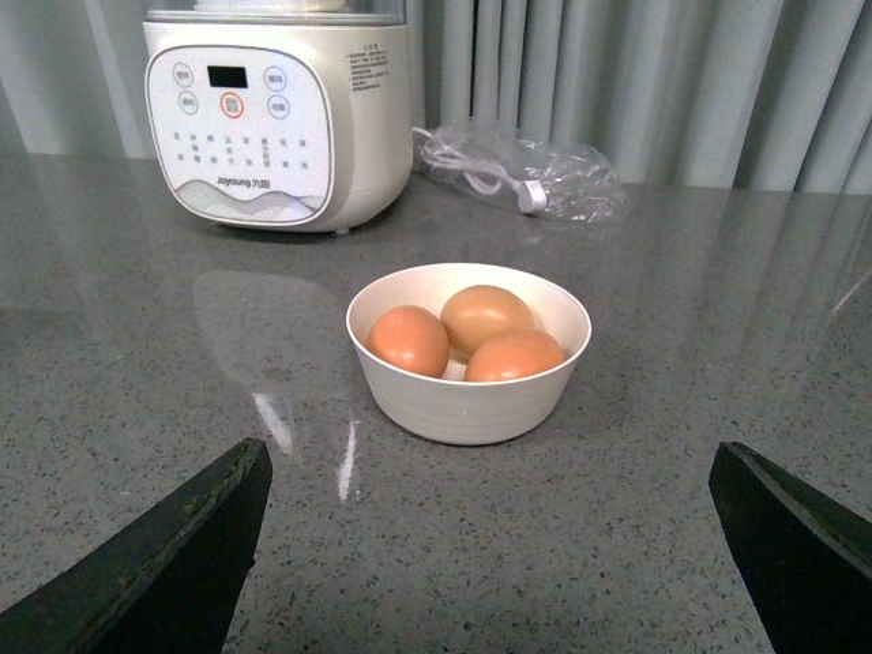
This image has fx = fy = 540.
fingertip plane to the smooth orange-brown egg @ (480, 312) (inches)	6.8
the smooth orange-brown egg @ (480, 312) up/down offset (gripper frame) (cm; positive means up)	-6.1
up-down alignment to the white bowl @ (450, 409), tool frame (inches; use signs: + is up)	-2.8
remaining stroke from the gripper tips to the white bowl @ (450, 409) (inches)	4.1
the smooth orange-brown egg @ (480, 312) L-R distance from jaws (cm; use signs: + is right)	1.4
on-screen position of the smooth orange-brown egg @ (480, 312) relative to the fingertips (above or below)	above
